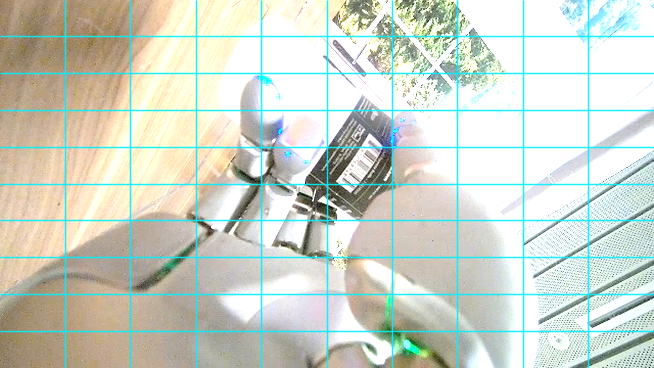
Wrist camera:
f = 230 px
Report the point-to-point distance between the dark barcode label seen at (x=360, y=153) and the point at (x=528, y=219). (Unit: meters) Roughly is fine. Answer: 0.92
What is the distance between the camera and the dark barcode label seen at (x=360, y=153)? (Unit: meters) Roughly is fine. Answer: 0.12
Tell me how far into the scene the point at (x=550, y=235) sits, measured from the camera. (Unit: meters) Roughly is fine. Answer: 1.29
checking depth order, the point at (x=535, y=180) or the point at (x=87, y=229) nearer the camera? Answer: point at (x=87, y=229)
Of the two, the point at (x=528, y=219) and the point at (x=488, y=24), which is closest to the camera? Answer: point at (x=488, y=24)
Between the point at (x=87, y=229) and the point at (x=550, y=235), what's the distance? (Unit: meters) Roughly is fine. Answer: 1.86
